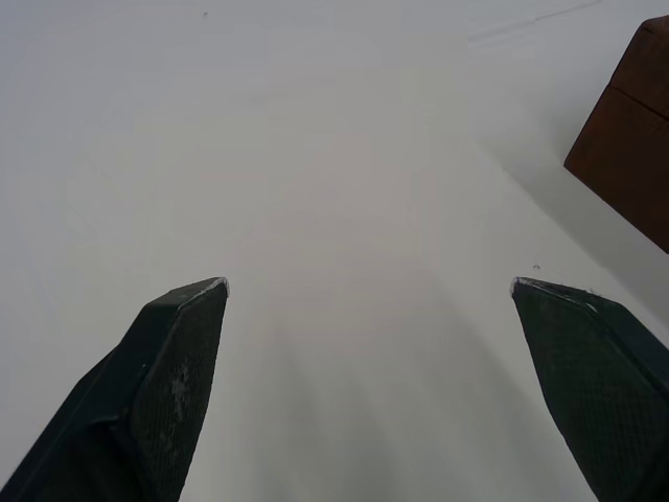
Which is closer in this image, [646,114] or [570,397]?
[570,397]

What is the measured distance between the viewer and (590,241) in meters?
0.20

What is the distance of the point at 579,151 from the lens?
226 millimetres

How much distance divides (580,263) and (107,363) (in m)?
0.20

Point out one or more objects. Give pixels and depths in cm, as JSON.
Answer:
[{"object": "box", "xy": [630, 147], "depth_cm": 20.2}]

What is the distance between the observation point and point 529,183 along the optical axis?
0.23 metres

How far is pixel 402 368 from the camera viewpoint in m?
0.16

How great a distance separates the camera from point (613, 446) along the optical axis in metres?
0.07

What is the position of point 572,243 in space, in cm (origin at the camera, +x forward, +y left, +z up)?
(20.4, -11.8, 0.4)

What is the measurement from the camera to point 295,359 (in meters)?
0.17

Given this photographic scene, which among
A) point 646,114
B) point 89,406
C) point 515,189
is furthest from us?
point 515,189

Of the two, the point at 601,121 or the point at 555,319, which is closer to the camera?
the point at 555,319

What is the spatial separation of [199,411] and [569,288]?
0.08 metres

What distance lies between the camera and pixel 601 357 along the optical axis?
0.223 feet

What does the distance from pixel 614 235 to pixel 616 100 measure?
0.07 metres

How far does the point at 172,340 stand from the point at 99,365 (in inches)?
0.44

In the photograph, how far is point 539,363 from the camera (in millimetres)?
89

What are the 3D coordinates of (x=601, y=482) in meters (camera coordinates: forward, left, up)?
(0.068, -0.045, -0.039)
